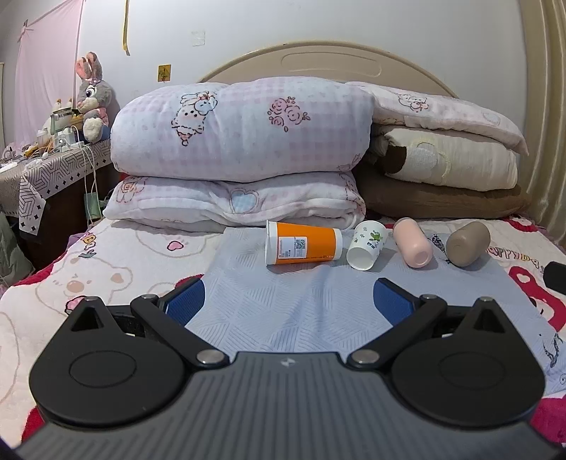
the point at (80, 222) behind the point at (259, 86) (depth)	476 mm
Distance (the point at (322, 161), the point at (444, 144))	368 mm
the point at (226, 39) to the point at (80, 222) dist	1118 mm
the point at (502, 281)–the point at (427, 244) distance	200 mm
